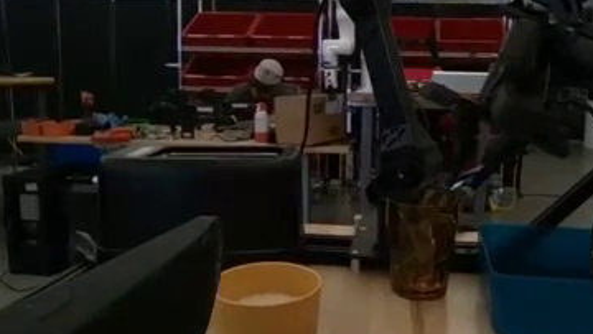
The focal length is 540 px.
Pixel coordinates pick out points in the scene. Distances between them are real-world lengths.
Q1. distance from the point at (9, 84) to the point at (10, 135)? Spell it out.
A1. Thirty-three centimetres.

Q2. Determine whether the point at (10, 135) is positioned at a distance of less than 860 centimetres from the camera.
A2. Yes.

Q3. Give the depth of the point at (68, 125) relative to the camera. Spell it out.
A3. Three hundred sixteen centimetres.

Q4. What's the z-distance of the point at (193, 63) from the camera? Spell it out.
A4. Three hundred eighty-five centimetres.

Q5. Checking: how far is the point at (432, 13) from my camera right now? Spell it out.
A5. Three hundred eighty-four centimetres.

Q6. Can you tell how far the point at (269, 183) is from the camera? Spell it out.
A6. Fifty-nine centimetres.

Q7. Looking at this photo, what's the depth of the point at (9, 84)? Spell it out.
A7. Three hundred sixty-four centimetres.

